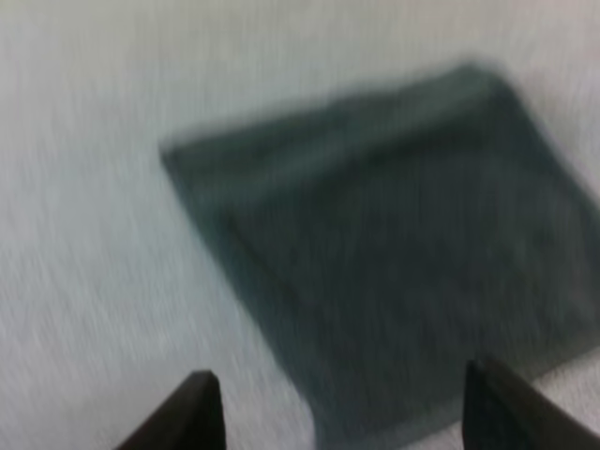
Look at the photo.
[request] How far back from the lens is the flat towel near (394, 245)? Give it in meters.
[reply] 0.410 m
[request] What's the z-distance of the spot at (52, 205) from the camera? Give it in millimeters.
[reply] 415 mm
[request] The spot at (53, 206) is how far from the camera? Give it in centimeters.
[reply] 41.5 cm
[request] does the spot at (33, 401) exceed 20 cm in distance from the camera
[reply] Yes
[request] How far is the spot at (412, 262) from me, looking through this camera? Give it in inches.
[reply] 15.9 in
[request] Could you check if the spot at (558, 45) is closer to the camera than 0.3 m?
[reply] No
